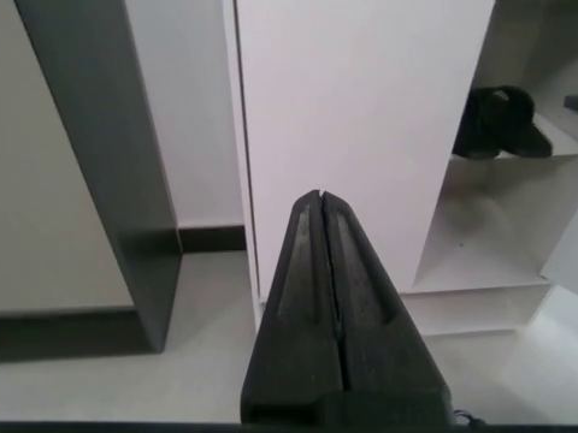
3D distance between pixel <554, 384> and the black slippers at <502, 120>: 44.1 cm
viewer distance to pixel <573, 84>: 56.6 cm
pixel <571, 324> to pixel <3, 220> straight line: 93.3 cm
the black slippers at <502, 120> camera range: 56.8 cm
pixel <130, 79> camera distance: 60.0 cm
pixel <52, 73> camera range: 39.4 cm
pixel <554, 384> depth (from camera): 63.8 cm
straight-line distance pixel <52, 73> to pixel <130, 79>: 21.6 cm
